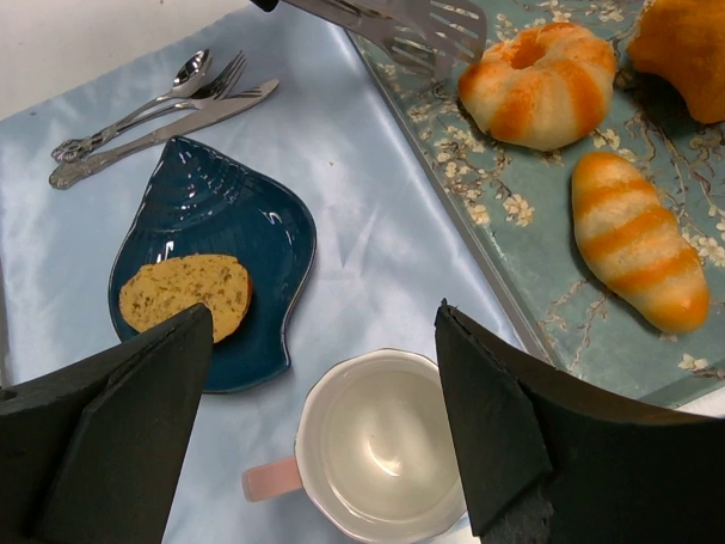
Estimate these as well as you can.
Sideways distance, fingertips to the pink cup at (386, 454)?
Right by 1.2 inches
